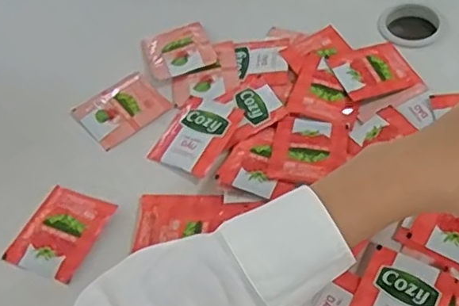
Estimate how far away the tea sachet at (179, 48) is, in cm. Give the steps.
Edges: (146, 63), (210, 40)
Actual span ~ 6.8 cm
Span in pixels = sqrt((210 - 146)**2 + (63 - 40)**2) = 68 px
Focal length ~ 580 px
Depth = focal length * actual span / span in pixels = 580 * 6.8 / 68 = 58.0 cm
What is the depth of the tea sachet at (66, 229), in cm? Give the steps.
Edges: (86, 195), (35, 273)
Actual span ~ 7.7 cm
Span in pixels = sqrt((86 - 35)**2 + (273 - 195)**2) = 93 px
Depth = focal length * actual span / span in pixels = 580 * 7.7 / 93 = 48.0 cm
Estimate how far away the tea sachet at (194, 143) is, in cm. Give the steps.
Edges: (231, 102), (180, 170)
Actual span ~ 7.7 cm
Span in pixels = sqrt((231 - 180)**2 + (170 - 102)**2) = 85 px
Depth = focal length * actual span / span in pixels = 580 * 7.7 / 85 = 52.5 cm
